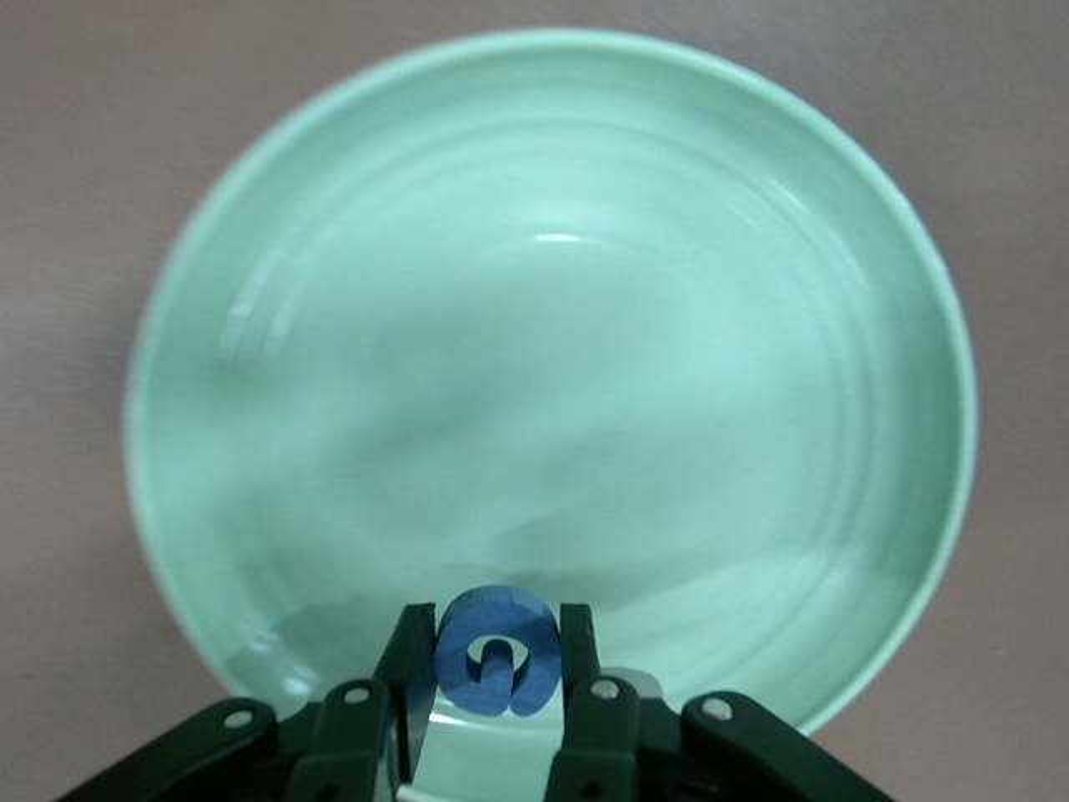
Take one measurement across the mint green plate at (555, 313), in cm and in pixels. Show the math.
True size ≈ 19.1 cm
Opposite edges: (134, 362), (972, 388)
Apparent size = sqrt((972 - 134)^2 + (388 - 362)^2) = 838 px
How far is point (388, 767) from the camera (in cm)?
10.6
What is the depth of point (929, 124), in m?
0.156
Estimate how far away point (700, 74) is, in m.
0.132
